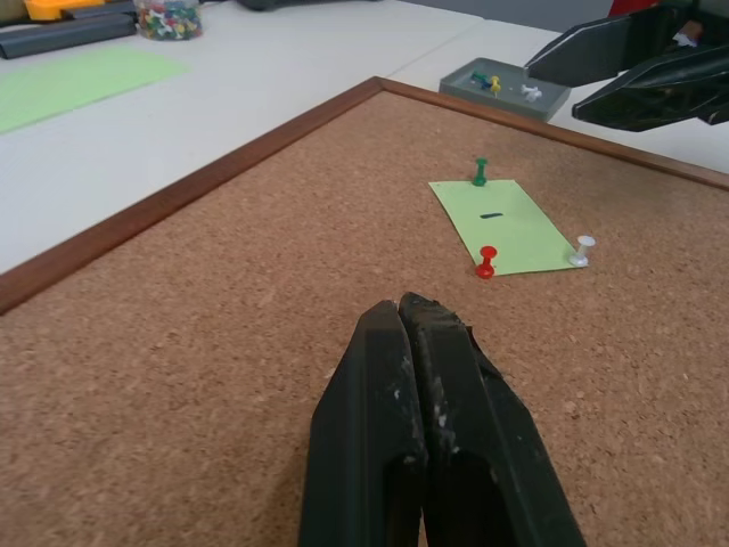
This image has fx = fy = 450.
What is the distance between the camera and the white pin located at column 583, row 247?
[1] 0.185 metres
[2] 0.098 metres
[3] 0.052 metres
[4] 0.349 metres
1
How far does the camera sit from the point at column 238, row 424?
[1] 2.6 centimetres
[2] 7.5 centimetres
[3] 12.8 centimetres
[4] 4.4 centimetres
3
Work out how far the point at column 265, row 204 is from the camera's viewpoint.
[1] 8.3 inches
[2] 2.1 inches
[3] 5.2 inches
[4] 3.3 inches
1
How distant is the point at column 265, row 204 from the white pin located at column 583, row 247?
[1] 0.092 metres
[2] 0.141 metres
2
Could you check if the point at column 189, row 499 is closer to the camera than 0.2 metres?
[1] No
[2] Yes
2
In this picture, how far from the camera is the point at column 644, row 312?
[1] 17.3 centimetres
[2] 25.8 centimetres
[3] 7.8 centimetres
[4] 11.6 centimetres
1
